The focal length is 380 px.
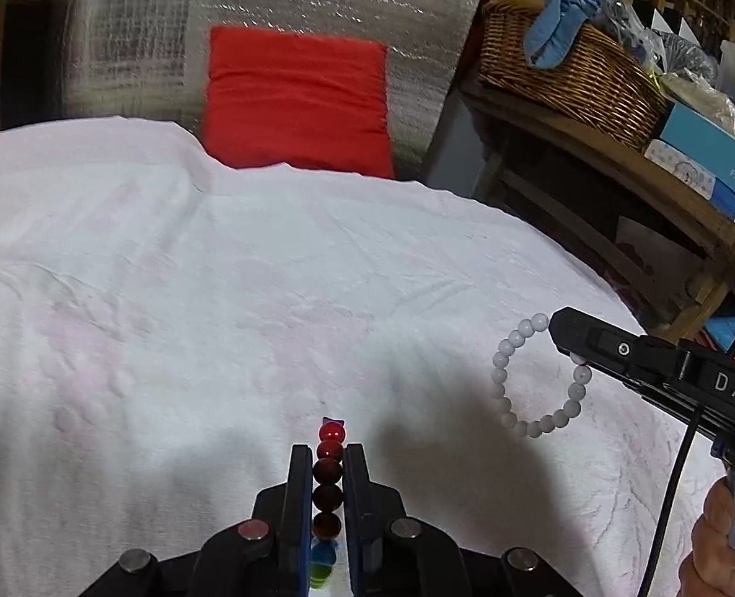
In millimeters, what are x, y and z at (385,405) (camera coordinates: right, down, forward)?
(12, 66, 230)

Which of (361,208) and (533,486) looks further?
(361,208)

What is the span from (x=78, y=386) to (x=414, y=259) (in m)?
0.330

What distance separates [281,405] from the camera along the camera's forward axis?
21.0 centimetres

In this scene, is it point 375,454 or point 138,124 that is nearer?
point 375,454

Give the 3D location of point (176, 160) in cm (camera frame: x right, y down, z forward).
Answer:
(-23.1, -18.3, 41.5)

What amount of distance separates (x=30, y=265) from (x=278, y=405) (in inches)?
10.68

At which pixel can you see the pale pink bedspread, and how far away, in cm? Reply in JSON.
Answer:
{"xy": [198, 305], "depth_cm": 25.7}

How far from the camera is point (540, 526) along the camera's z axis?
0.183 metres

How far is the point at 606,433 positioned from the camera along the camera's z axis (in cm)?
27.3

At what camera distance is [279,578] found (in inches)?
2.39

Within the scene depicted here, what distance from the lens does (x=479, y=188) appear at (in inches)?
45.38

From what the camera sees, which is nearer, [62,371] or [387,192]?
[62,371]

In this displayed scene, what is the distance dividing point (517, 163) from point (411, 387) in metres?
1.058

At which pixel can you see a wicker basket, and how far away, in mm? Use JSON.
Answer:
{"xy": [570, 75], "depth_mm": 572}

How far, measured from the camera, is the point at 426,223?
509 millimetres

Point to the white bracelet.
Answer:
[508, 404]

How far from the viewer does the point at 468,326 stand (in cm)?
32.3

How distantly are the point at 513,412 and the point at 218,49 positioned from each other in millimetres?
841

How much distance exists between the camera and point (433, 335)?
0.298m

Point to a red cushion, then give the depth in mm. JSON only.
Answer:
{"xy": [297, 100], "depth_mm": 677}

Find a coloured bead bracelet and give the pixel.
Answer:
[328, 494]
